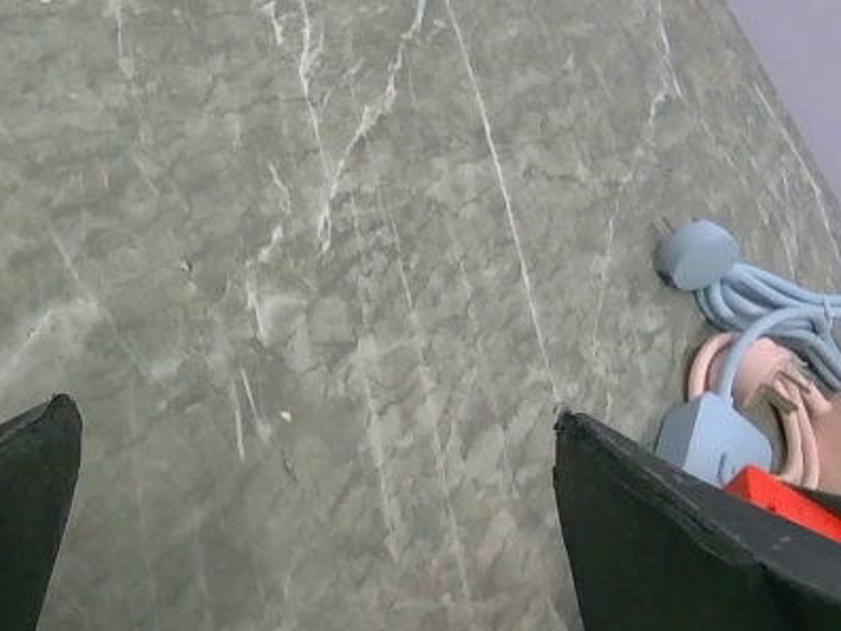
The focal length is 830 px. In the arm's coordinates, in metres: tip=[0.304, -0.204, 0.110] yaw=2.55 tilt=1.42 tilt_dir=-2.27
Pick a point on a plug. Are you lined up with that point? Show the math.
Plug: pixel (710, 439)
Going straight down, the gripper lands at: (111, 536)
Offset right in the image ≈ 0.262 m
Offset up in the image ≈ 0.083 m
Image right, in the arm's axes = (cos(yaw), sin(yaw)) = (cos(2.55), sin(2.55)) = (-0.830, 0.558)
Image up, in the arm's axes = (-sin(yaw), cos(yaw)) = (-0.558, -0.830)
Move = offset right × image right + offset up × image up = 0.262 × (-0.830, 0.558) + 0.083 × (-0.558, -0.830) = (-0.264, 0.077) m
Target = tip + move = (0.304, -0.204) + (-0.264, 0.077) = (0.040, -0.127) m
Distance to move = √((-0.264)² + 0.077²) = 0.275 m
Lined up (within 0.02 m)? 0.275 ≥ 0.02, so no
